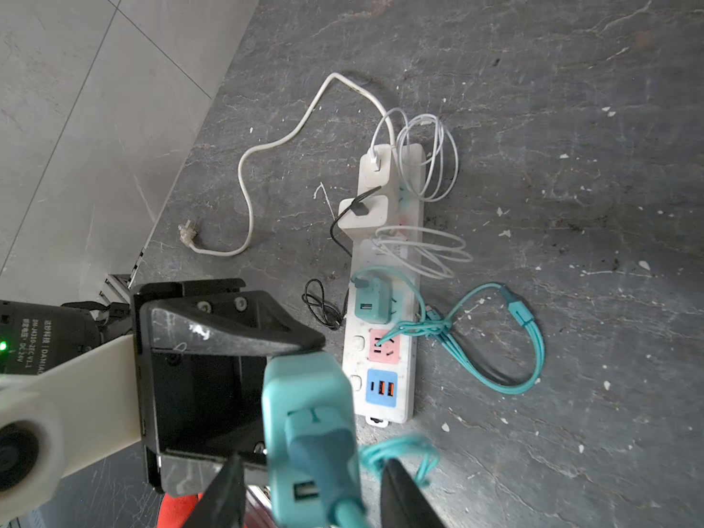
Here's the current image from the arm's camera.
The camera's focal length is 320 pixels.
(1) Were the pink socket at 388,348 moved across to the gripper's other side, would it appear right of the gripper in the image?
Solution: No
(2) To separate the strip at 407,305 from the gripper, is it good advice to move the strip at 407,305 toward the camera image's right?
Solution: Yes
